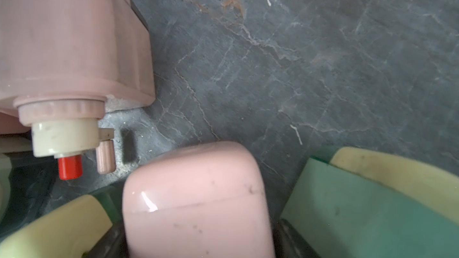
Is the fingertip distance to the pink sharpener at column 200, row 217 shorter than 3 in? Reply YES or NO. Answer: YES
